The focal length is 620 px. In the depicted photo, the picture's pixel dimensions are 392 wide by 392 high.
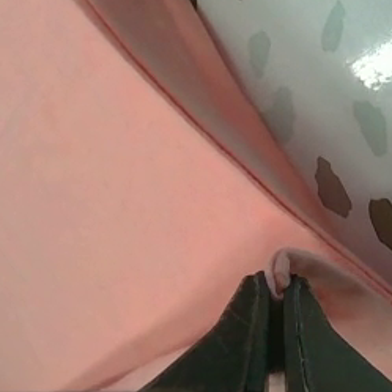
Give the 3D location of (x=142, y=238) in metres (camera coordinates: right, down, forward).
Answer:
(-0.023, 0.019, 0.287)

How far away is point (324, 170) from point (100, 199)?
0.442 ft

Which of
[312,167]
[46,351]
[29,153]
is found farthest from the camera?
[46,351]

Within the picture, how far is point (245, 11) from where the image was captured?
0.196 m

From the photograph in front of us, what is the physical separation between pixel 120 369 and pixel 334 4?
0.852 feet

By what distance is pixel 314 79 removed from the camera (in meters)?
0.186

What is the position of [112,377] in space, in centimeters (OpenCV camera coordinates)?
(-4.9, 10.8, 37.5)

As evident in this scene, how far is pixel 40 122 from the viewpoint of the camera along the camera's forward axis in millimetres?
310

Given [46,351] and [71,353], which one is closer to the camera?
[71,353]

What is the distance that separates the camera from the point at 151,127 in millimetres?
247

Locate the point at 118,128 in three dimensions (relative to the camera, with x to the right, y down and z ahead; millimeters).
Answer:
(-31, -28, 265)

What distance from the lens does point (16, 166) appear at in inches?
13.78

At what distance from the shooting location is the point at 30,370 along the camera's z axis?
0.479 m

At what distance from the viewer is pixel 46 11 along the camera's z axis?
0.269m

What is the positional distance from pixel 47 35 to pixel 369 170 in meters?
0.158

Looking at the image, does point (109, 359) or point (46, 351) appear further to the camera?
point (46, 351)

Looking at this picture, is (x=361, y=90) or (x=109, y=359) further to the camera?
(x=109, y=359)

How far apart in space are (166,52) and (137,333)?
17.1 cm

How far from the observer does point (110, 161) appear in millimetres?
279

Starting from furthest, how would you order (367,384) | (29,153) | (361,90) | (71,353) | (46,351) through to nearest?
(46,351) → (71,353) → (29,153) → (361,90) → (367,384)

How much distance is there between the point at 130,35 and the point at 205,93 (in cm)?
3.2

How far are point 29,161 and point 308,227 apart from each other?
0.608 feet

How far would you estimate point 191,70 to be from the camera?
0.679 ft
